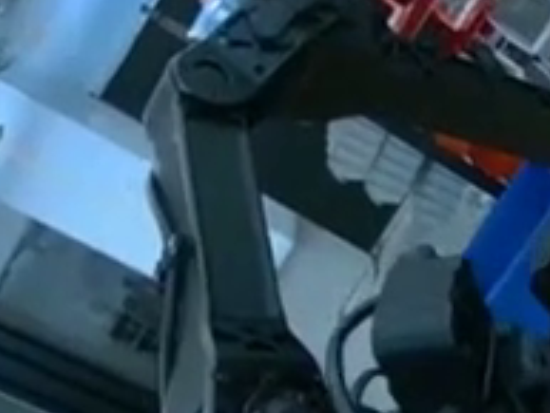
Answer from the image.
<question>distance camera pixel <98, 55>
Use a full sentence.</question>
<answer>Seen from the camera, pixel <98, 55> lies at a depth of 5.1 m.</answer>
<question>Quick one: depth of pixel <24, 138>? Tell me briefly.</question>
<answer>Along the camera's viewing axis, pixel <24, 138> is 5.2 m out.</answer>
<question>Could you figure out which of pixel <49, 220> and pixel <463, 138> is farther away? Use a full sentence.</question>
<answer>Between pixel <463, 138> and pixel <49, 220>, the one that lies farther from the camera is pixel <49, 220>.</answer>
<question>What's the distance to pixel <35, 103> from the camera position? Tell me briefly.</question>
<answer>Judging by eye, pixel <35, 103> is 5.2 m from the camera.</answer>
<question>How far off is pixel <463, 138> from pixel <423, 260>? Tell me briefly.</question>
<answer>Going straight from pixel <423, 260> to pixel <463, 138> covers 0.2 m.</answer>
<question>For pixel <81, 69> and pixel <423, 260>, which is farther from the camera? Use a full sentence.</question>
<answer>Of pixel <81, 69> and pixel <423, 260>, the more distant from the viewpoint is pixel <81, 69>.</answer>
